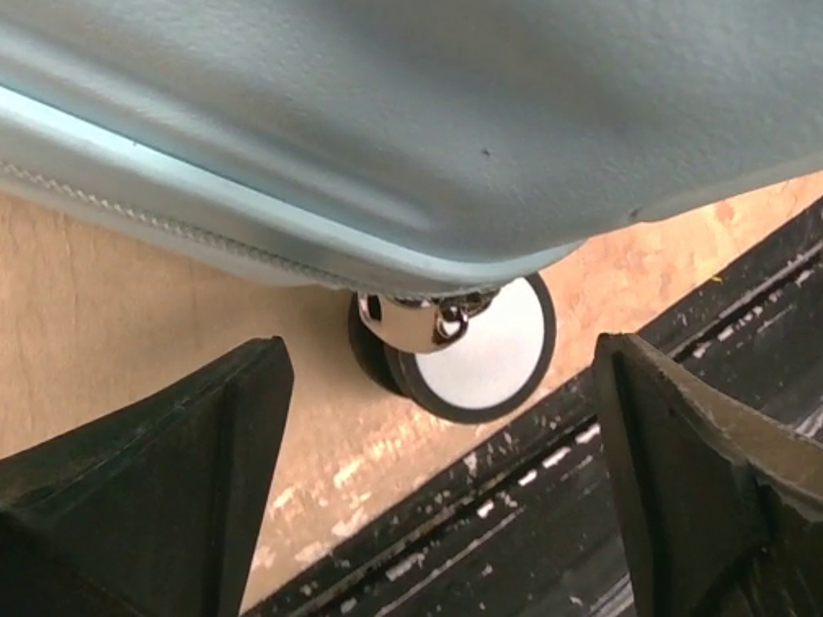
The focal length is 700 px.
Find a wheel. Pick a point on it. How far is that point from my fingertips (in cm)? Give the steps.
Where the fingertips would meet: at (444, 351), depth ≈ 14.8 cm
Wheel: at (467, 381), depth ≈ 20.7 cm
Forward = object depth - fingertip depth = 20.7 - 14.8 = 5.9 cm
Right of the fingertips ≈ 0.4 cm
Down from the fingertips ≈ 1.9 cm
Distance = √(forward² + right² + down²) = √(5.9² + 0.4² + 1.9²) = 6.2 cm
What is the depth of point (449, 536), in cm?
24.7
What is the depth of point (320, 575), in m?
0.225
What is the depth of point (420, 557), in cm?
24.0
